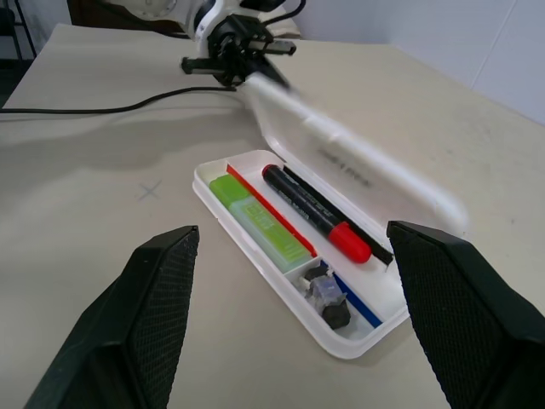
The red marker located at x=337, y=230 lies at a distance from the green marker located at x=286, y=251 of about 49 mm.
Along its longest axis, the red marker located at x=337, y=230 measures 122 mm.
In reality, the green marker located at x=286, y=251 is 24 mm wide.
